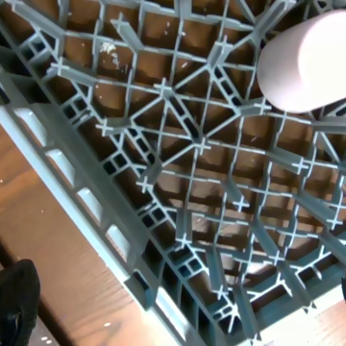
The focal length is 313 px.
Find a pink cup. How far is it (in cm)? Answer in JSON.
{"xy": [319, 59], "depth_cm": 20.9}
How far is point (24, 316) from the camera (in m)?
0.087
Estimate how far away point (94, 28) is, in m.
0.299
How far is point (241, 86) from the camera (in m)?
0.304
